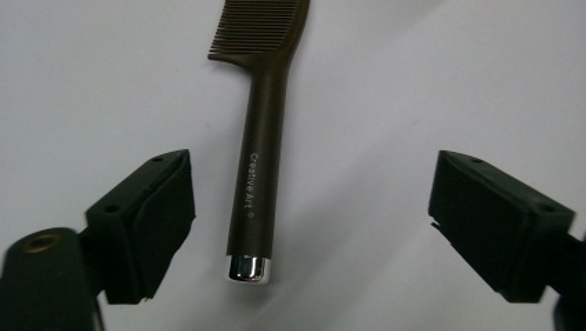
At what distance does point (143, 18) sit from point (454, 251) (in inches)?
8.41

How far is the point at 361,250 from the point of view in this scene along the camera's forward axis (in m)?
0.140

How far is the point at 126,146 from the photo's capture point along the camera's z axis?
0.152m

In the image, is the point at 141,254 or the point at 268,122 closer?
the point at 141,254

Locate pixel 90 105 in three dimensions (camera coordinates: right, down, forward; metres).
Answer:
(-0.108, -0.032, 0.158)

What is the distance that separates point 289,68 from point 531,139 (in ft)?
0.452

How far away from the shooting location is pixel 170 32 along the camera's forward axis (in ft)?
0.576

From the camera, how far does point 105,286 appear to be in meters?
0.067

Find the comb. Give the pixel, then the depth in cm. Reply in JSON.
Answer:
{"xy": [260, 171], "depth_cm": 13.2}

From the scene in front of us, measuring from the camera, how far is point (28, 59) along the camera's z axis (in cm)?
16.5

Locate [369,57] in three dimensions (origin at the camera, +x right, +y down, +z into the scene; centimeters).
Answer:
(4.5, -6.4, 17.6)

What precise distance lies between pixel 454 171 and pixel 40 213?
174 millimetres

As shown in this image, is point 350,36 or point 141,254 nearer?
point 141,254

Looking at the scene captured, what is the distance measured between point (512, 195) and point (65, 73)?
0.683 feet

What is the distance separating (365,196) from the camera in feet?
0.487

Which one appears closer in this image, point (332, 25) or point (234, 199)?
point (234, 199)

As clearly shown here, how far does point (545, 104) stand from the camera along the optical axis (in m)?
0.171

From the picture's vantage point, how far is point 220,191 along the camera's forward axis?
14.6cm
